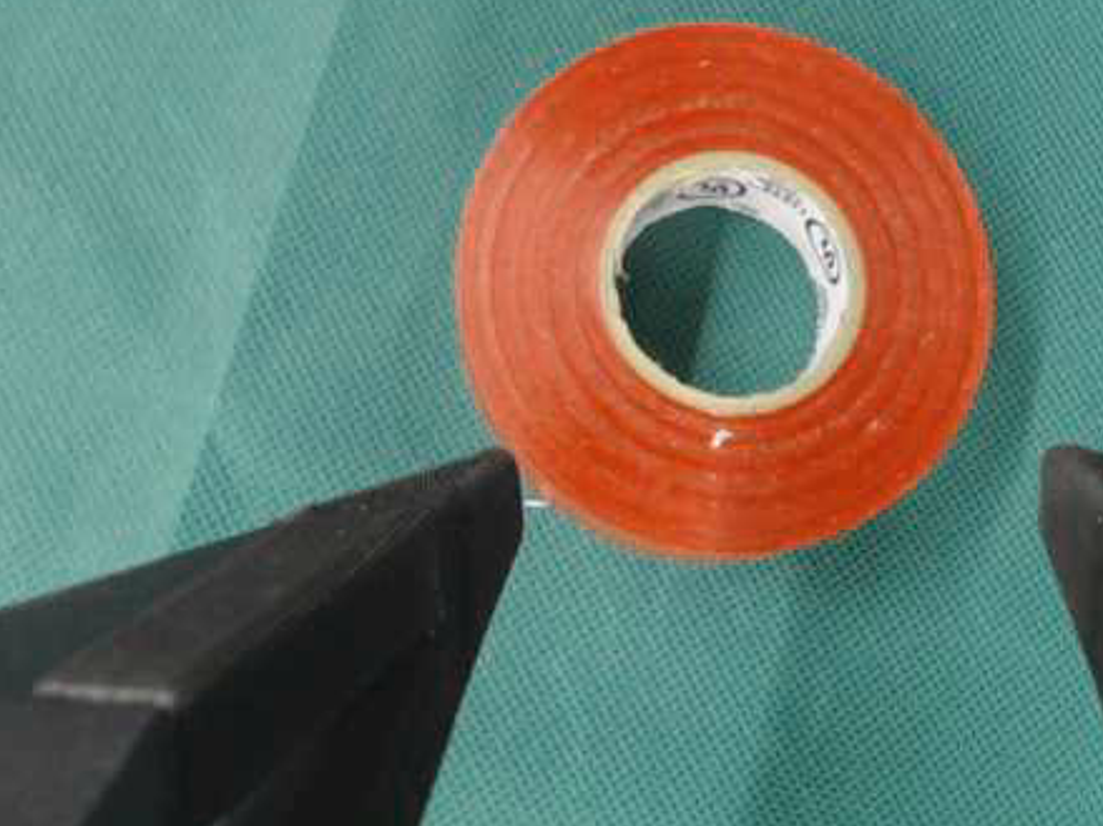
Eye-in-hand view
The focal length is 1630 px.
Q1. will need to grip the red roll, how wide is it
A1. To grasp the red roll, the gripper must open about 73 millimetres.

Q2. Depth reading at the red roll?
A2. The red roll has a depth from the camera of 226 millimetres.

